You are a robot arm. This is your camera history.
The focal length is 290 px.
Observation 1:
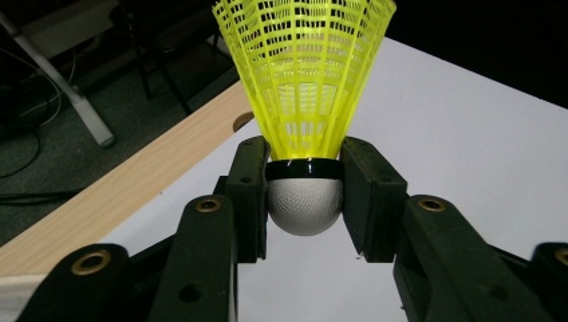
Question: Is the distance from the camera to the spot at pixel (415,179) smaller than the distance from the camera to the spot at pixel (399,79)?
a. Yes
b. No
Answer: a.

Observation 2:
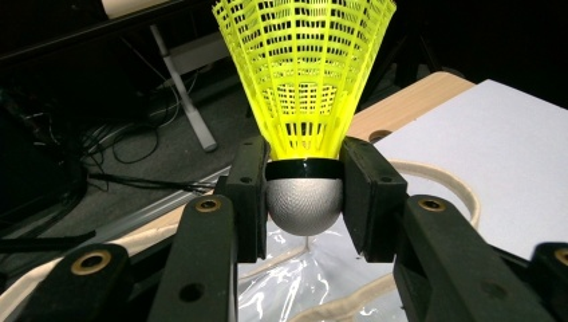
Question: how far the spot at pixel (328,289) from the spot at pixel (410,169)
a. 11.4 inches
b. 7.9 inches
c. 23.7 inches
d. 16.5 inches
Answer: b.

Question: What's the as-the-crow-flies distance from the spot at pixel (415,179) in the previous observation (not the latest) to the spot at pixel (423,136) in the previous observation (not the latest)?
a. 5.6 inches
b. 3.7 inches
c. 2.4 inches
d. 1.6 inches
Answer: c.

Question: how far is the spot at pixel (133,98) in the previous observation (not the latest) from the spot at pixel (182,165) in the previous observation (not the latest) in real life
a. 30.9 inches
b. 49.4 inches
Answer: b.

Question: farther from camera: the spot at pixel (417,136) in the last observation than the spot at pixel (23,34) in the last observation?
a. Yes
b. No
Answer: b.

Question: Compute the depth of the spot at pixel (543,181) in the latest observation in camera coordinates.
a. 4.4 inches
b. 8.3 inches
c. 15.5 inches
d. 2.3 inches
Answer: c.

